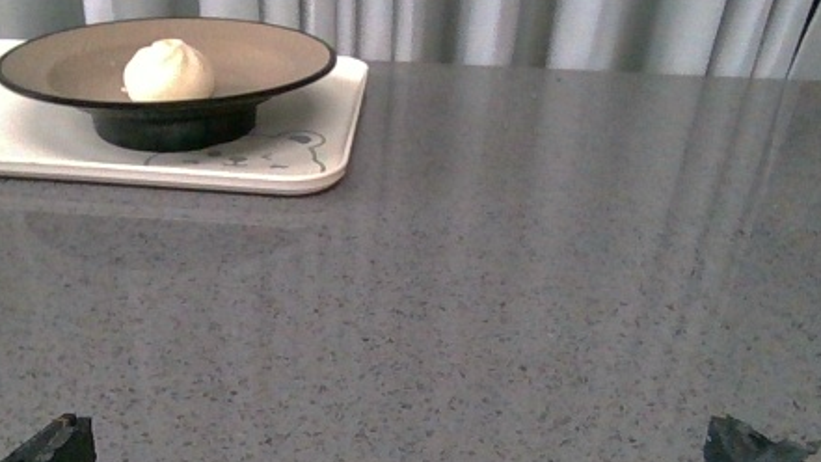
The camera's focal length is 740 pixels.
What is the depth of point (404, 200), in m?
0.43
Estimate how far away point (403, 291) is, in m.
0.34
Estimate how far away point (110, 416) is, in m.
0.27
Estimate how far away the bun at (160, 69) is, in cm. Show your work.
True size ~ 5.7 cm
Edge pixels: (123, 69), (213, 69)
Size in the image = 213 - 123 = 90 px
Distance = focal length * true size / size in the image = 740 * 5.7 / 90 = 46.9 cm
